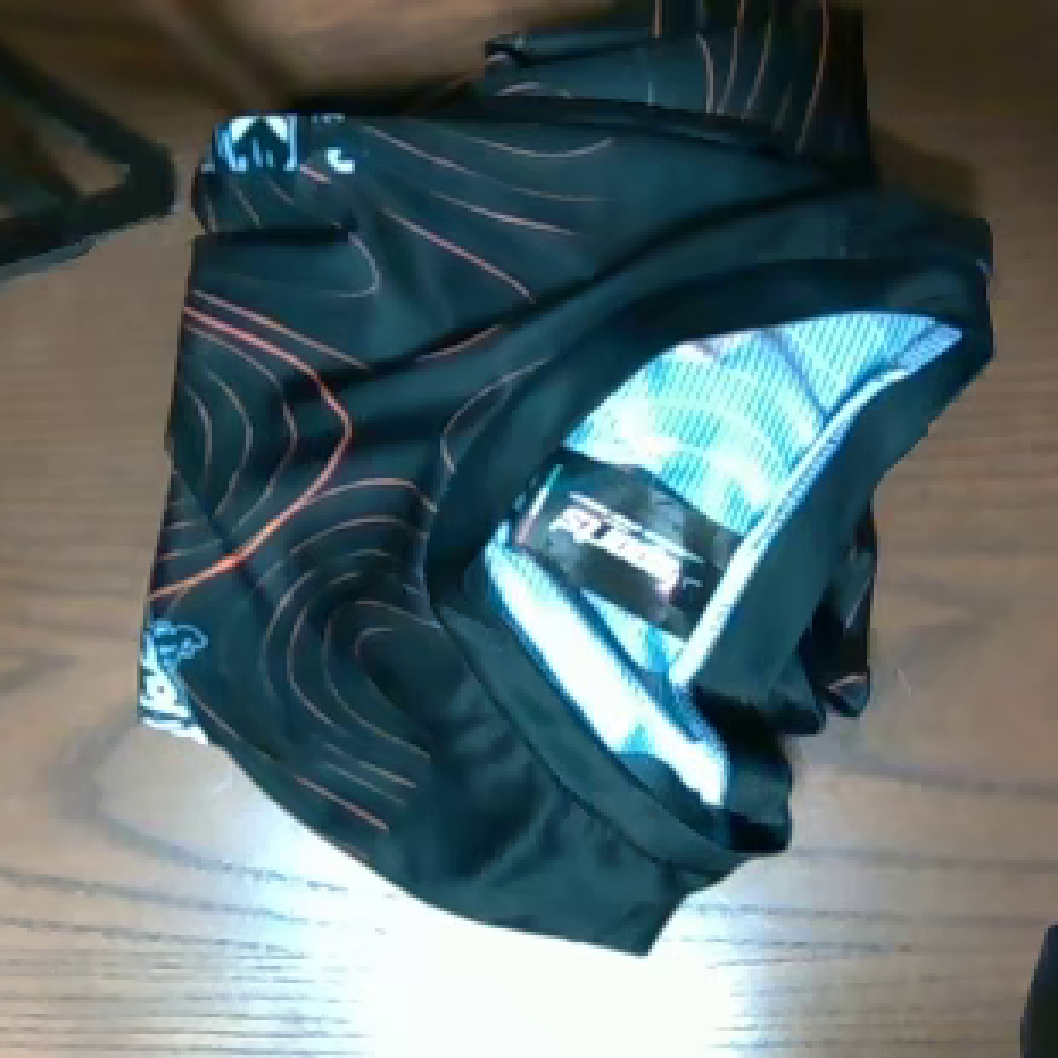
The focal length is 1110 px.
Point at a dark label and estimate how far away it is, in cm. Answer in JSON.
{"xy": [609, 527], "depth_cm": 28.1}
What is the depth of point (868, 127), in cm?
30.0
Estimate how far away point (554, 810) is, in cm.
31.0
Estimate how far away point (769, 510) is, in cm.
27.1
